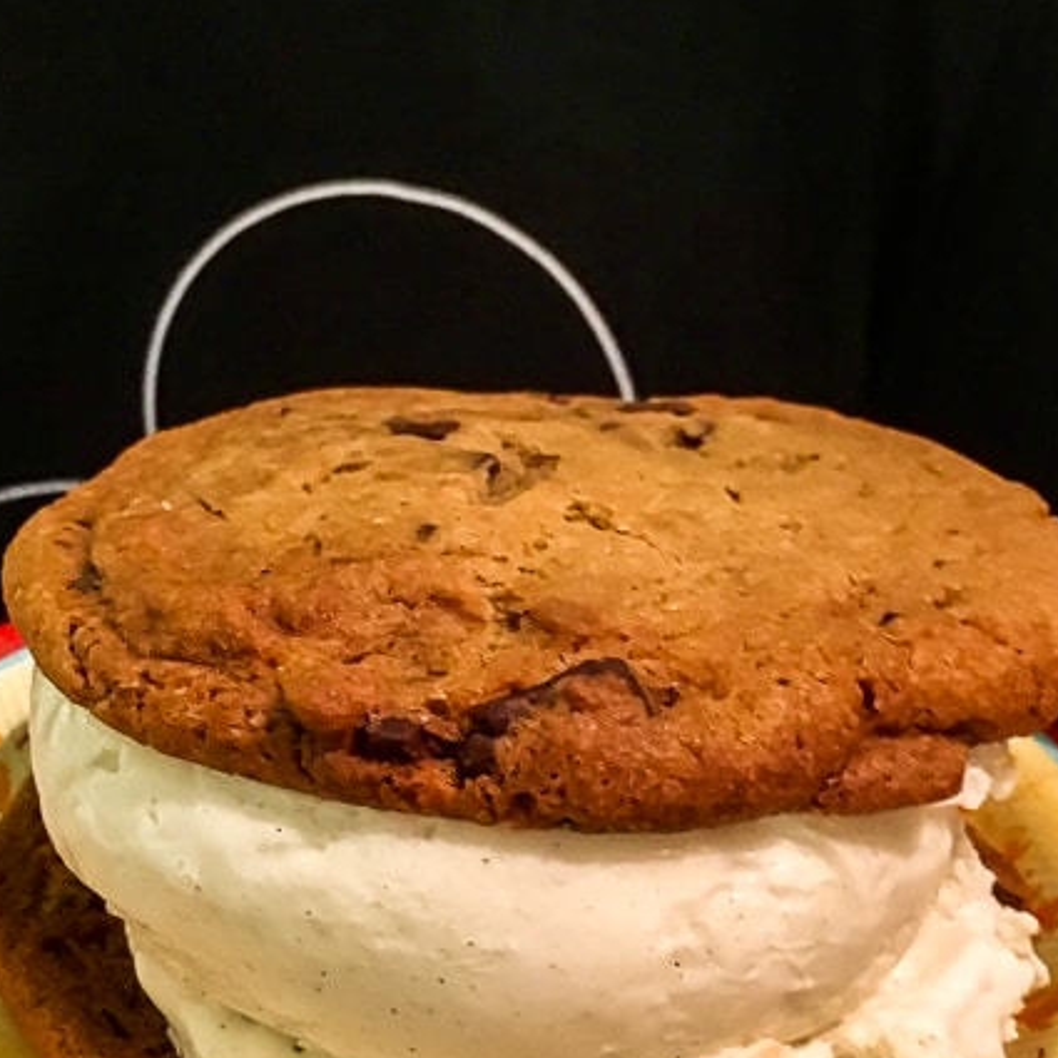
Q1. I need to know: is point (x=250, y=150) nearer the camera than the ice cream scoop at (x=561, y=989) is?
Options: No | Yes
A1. No

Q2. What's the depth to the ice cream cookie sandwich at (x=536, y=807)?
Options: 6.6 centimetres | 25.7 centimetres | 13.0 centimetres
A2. 25.7 centimetres

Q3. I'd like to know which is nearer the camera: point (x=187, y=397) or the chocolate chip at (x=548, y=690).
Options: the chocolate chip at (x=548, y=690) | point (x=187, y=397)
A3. the chocolate chip at (x=548, y=690)

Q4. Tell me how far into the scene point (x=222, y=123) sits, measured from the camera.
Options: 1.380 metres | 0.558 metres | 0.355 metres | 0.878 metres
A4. 0.355 metres

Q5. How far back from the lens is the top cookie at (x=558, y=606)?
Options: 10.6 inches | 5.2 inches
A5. 10.6 inches

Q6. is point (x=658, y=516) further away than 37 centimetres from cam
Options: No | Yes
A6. No

